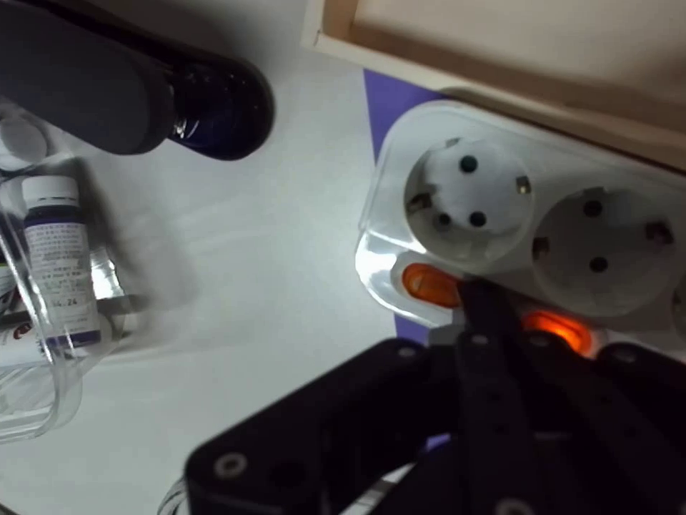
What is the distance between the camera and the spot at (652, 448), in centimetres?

Approximately 8 centimetres.

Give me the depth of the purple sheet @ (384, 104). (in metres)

Approximately 0.20 metres.

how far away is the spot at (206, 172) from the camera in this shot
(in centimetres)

Approximately 24 centimetres.

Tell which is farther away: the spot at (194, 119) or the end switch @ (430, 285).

The spot at (194, 119).

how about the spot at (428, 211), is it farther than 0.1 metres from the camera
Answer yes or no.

Yes.

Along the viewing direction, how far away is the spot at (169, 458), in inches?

Approximately 12 inches.

